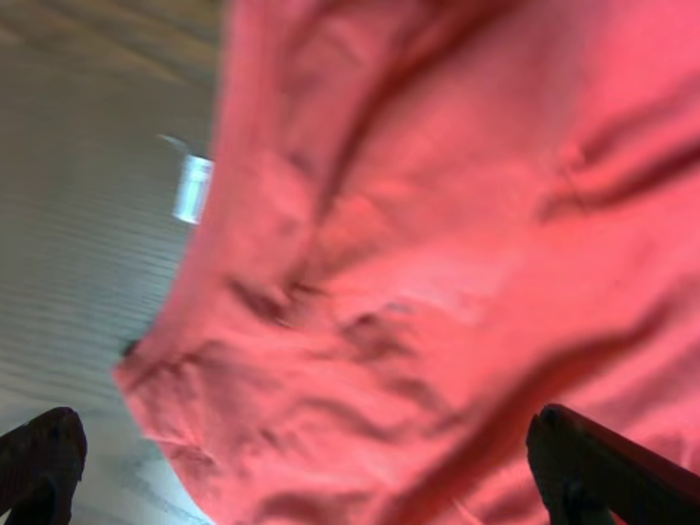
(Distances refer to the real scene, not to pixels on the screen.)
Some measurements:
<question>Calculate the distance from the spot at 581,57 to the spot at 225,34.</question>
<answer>17.0 cm.</answer>
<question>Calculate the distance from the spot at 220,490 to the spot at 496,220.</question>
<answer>20.5 cm.</answer>
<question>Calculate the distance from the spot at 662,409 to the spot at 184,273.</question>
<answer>27.8 cm.</answer>
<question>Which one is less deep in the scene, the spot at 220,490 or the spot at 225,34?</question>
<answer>The spot at 225,34.</answer>
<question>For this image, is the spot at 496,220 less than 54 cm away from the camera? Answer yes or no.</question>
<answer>Yes.</answer>
